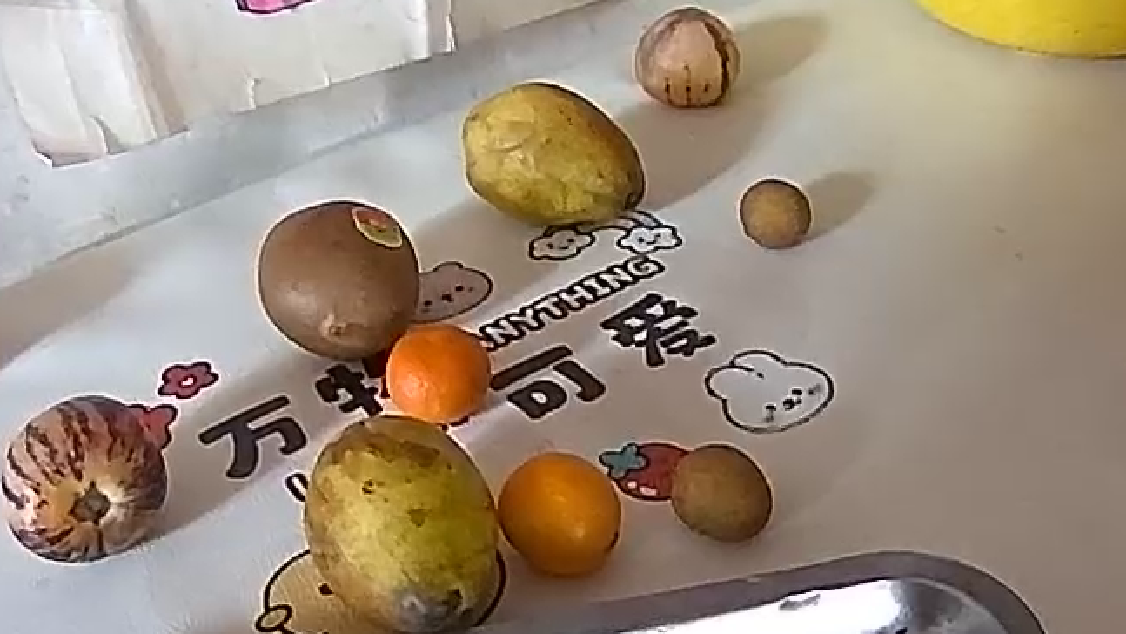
In terms of actual physical length, which is longer, the brown fruit @ column 341, row 283 or the orange fruit @ column 554, row 502?
[1] the brown fruit
[2] the orange fruit
Answer:
1
The location of the brown fruit @ column 341, row 283: how do I move the orange fruit @ column 554, row 502 there, using the camera's left/right, up/down and forward/back?
[1] 0.075 m to the left; 0.069 m up; 0.068 m forward
[2] 0.075 m to the right; 0.069 m down; 0.068 m forward
[3] 0.075 m to the right; 0.069 m up; 0.068 m forward
[4] 0.075 m to the left; 0.069 m down; 0.068 m forward
Answer:
1
